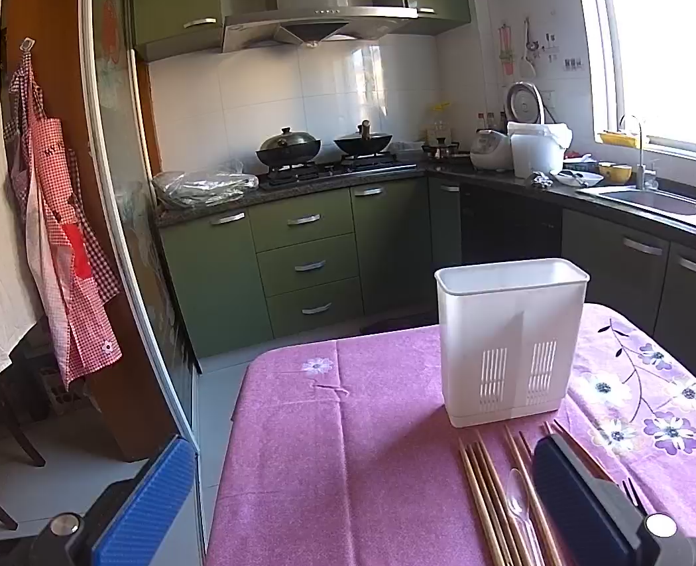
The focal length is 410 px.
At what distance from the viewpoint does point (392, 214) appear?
196.1cm

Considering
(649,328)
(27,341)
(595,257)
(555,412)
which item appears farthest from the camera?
(27,341)

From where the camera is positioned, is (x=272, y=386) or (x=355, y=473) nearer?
(x=355, y=473)

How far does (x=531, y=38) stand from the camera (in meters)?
1.635

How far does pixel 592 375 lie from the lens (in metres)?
0.439

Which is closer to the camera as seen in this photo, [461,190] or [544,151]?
[544,151]

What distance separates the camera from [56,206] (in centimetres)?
93.7

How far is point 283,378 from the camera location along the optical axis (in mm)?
534

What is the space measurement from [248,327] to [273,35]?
1.548 m

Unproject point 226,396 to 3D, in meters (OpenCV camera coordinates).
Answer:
(-0.550, 0.499, 1.724)

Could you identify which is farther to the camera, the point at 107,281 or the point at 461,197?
the point at 461,197

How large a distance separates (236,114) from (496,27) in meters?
1.511

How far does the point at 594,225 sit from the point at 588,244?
0.229ft

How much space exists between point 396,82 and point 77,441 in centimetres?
261.2

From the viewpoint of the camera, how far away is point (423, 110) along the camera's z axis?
2.412m

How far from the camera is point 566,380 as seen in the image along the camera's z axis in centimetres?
38.0

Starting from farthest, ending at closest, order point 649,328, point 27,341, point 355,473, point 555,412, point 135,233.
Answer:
point 27,341, point 135,233, point 649,328, point 555,412, point 355,473

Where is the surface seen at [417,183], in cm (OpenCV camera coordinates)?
(33.8, -49.2, 194.6)

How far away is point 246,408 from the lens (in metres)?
0.479

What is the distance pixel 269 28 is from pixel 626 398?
6.728 ft

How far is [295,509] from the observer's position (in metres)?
0.328

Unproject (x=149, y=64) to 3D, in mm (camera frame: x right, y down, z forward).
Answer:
(-1089, -1229, 1827)

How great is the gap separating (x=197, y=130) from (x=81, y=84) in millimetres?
1168
